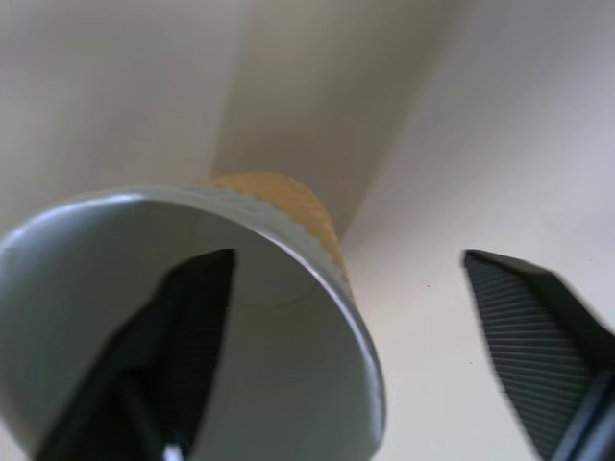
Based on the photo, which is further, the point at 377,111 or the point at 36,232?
the point at 377,111

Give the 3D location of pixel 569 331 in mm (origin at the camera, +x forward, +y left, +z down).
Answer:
(63, -44, 17)

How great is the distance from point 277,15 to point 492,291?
11.6cm

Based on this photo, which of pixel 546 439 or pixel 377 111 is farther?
pixel 377 111

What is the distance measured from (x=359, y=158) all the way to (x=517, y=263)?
0.263 ft

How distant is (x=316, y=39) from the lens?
13.7cm

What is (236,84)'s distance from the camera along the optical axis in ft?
0.468

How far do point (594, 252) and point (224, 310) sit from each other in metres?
0.152

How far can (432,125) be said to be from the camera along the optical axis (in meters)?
0.145

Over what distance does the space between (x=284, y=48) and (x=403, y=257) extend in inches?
3.69

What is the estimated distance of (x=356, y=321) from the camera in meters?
0.068

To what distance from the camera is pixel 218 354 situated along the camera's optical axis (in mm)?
87

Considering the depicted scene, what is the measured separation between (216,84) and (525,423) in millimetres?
140

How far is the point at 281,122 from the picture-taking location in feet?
0.480

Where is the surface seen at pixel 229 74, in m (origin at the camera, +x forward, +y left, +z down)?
(0.141, 0.029, -0.059)

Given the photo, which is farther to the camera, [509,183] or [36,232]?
[509,183]

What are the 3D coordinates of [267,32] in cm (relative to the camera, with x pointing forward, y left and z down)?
(13.7, 1.5, -7.3)

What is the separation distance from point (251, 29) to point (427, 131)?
7.5cm

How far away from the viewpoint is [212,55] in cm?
13.9

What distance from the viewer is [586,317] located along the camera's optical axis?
0.214ft

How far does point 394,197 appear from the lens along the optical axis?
0.502 feet
